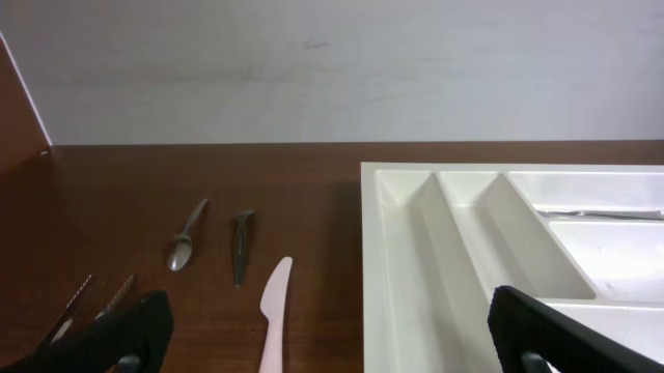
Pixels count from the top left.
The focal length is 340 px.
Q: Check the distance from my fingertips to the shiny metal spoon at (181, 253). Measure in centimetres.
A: 30.8 centimetres.
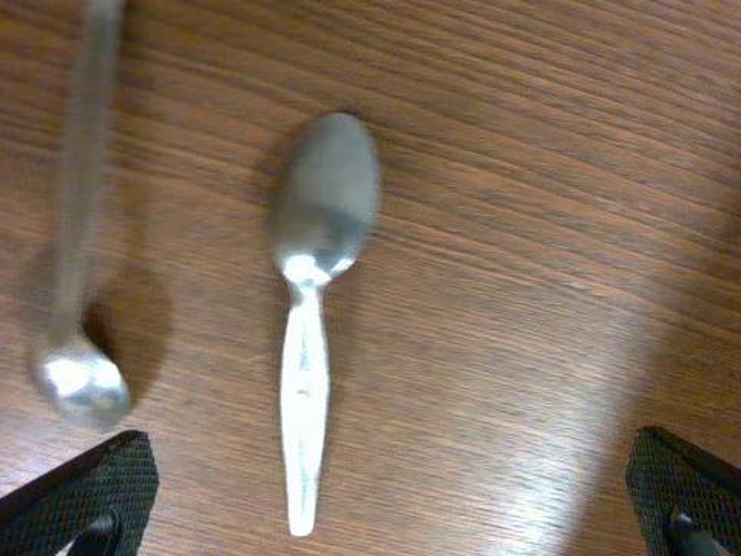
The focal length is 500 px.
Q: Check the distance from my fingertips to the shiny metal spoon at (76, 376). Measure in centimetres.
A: 9.5 centimetres.
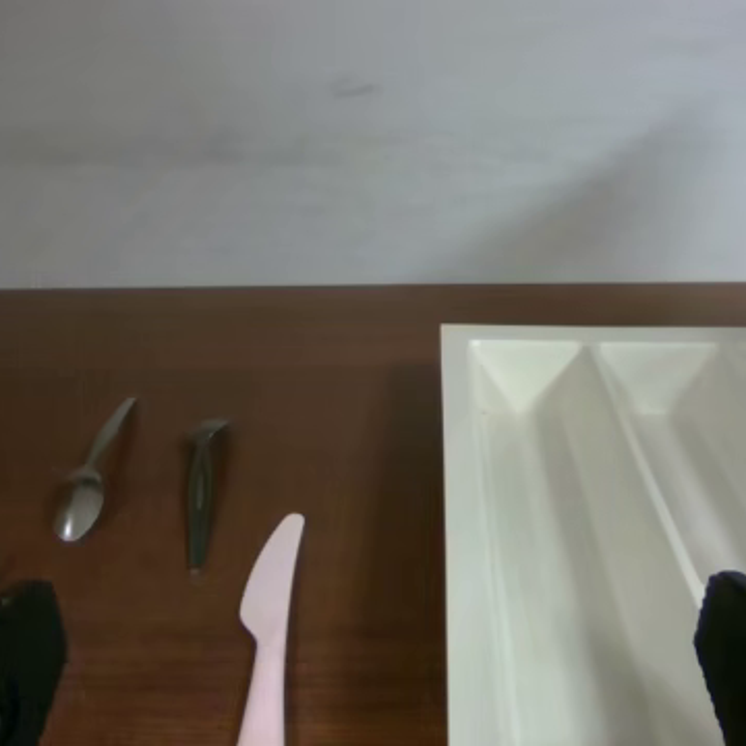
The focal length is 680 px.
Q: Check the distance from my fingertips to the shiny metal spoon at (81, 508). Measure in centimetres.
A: 30.6 centimetres.
